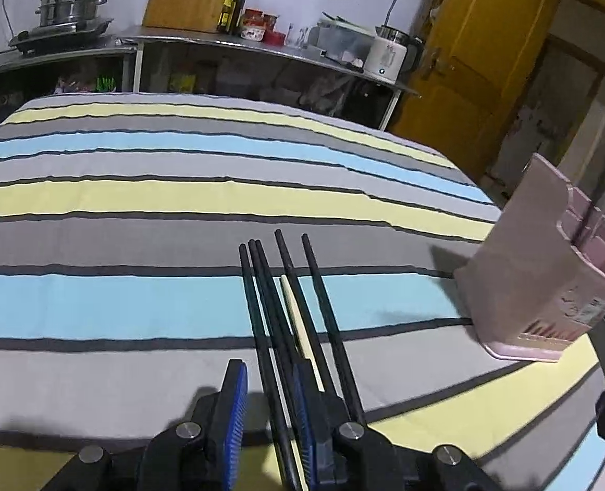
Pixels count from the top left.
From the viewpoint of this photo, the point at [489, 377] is 195 millimeters away.
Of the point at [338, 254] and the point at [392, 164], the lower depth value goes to the point at [338, 254].
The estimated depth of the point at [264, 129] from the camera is 381 millimeters.
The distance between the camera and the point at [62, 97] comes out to 339 millimeters.
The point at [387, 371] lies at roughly 174 millimeters from the camera.
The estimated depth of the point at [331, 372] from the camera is 162 millimeters.
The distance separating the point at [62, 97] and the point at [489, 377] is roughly 605 millimeters.
